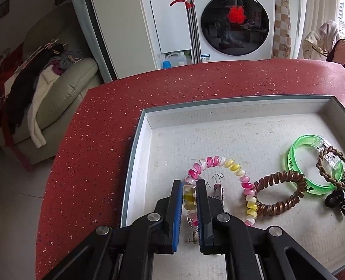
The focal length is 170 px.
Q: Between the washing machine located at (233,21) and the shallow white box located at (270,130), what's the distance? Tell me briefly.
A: It's about 107.5 cm.
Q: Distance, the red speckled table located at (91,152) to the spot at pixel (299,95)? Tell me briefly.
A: approx 31.1 cm
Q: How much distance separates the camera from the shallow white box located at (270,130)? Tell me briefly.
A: Looks like 18.7 cm.
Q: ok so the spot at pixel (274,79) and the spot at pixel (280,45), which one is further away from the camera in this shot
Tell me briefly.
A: My answer is the spot at pixel (280,45).
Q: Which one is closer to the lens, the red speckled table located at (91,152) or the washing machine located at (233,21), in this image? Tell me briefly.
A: Looks like the red speckled table.
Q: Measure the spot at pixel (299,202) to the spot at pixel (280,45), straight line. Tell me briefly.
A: About 138.8 cm apart.
